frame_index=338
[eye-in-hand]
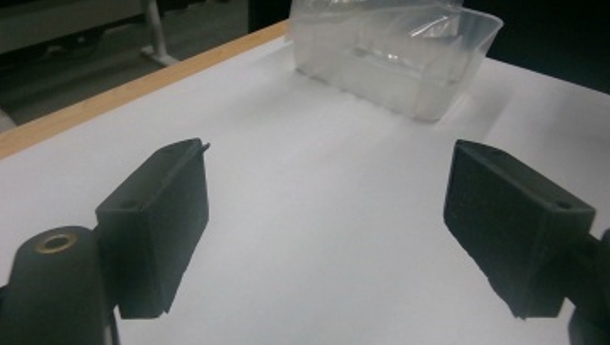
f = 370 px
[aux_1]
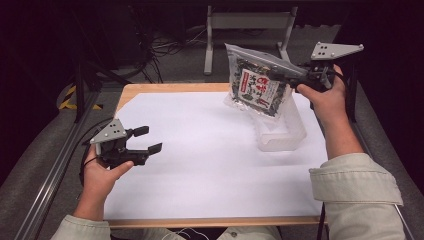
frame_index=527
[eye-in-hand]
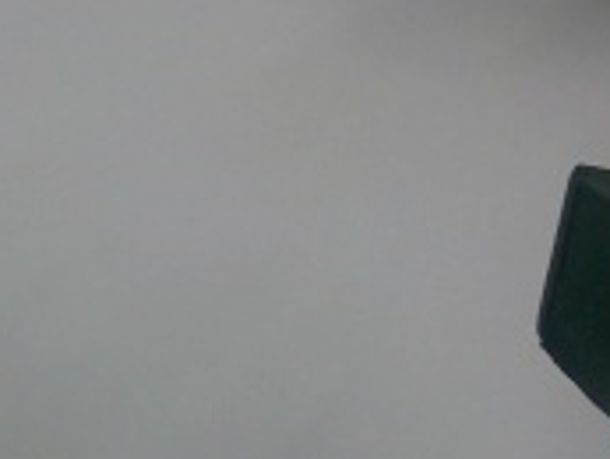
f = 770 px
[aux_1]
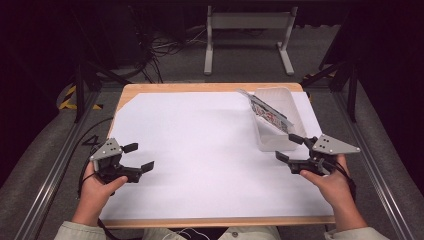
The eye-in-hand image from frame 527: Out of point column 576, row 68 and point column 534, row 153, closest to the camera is point column 534, row 153.
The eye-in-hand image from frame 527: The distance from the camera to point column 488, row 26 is 15 in.
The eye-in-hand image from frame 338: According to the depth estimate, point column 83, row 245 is 3 in from the camera.
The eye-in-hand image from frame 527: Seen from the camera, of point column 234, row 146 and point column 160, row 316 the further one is point column 234, row 146.
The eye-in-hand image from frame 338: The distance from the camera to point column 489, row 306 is 10 in.
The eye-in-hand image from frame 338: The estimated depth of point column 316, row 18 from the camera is 20 in.
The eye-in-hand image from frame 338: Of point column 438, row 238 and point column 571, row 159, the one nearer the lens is point column 438, row 238.
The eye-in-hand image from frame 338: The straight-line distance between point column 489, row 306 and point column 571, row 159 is 9 in.
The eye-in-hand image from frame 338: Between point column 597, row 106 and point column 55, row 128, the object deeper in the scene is point column 597, row 106.
